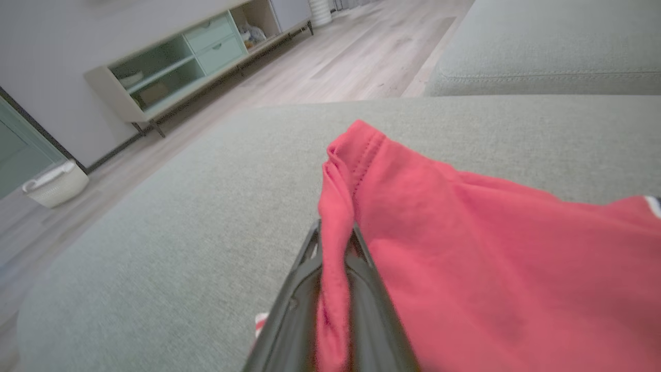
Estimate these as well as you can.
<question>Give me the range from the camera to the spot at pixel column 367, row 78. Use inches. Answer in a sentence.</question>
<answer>The z-distance from the camera to the spot at pixel column 367, row 78 is 55.0 in.</answer>
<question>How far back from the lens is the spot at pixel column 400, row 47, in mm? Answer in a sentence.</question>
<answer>The spot at pixel column 400, row 47 lies at roughly 1588 mm from the camera.</answer>
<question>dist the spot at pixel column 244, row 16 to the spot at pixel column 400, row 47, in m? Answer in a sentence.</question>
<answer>The distance of the spot at pixel column 244, row 16 from the spot at pixel column 400, row 47 is about 1.600 m.</answer>
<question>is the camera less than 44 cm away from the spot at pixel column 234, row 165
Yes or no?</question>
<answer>Yes.</answer>
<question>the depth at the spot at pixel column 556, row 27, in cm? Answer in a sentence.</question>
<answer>The camera sees the spot at pixel column 556, row 27 at a depth of 37.0 cm.</answer>
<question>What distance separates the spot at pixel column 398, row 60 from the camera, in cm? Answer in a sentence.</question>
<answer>The estimated depth of the spot at pixel column 398, row 60 from the camera is 145.1 cm.</answer>
